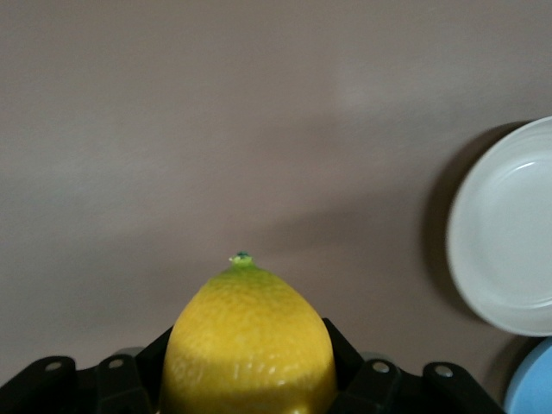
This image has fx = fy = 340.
Compute the depth of pixel 40,178 in camera coordinates. Give it in inches. Round it. Leave out the unit.
11
Point to a lemon.
248,346
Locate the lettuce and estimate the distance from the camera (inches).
not in this picture
Find a beige plate and give the pixel.
509,228
Report the depth value at pixel 464,94. Give it in inches. Round it. Leave out the unit.
11
